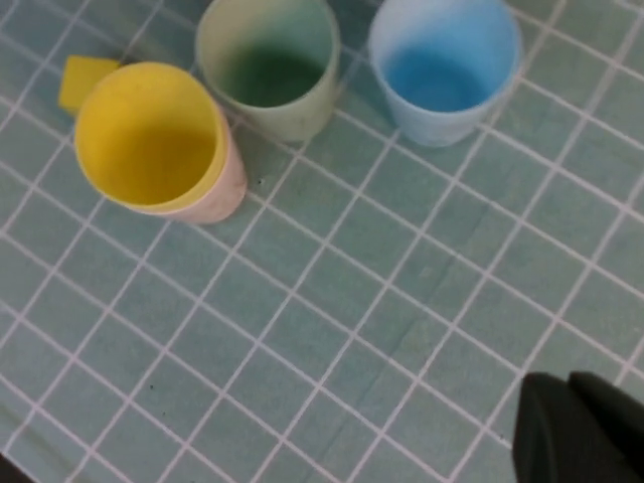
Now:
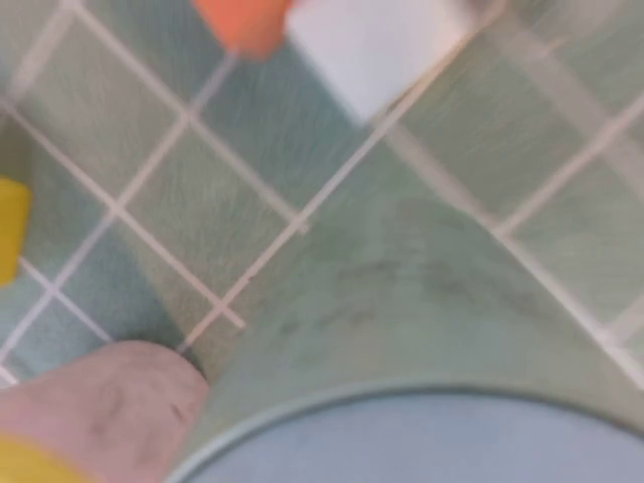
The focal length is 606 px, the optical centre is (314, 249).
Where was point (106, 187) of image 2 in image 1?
[181, 69]
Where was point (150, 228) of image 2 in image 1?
[204, 86]
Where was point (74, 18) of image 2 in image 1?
out of view
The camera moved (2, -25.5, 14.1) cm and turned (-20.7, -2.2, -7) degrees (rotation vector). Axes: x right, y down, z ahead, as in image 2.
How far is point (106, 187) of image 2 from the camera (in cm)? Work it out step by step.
Match in image 1: (181, 69)
Lens distortion: small
Corrected for the turn = (181, 69) rotated by (20.7, 2.2, 7) degrees = (223, -227)
Parallax in y = -227 - 187 = -414 px
Pixels from centre = -227 - 249 = -476 px
Depth = (focal length * move down - pixels from centre * move ahead) / parallax = (606 * (-25.5) - (-476) * 14.1) / (-414) = (-15453 - (-6711.6)) / (-414) = -8741.4 / (-414) = 21.1 cm
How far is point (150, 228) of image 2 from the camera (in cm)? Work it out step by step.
Match in image 1: (204, 86)
Lens distortion: small
Corrected for the turn = (204, 86) rotated by (20.7, 2.2, 7) degrees = (249, -199)
Parallax in y = -199 - 228 = -427 px
Pixels from centre = -199 - 249 = -448 px
Depth = (focal length * move down - pixels from centre * move ahead) / parallax = (606 * (-25.5) - (-448) * 14.1) / (-427) = (-15453 - (-6316.8)) / (-427) = -9136.2 / (-427) = 21.4 cm
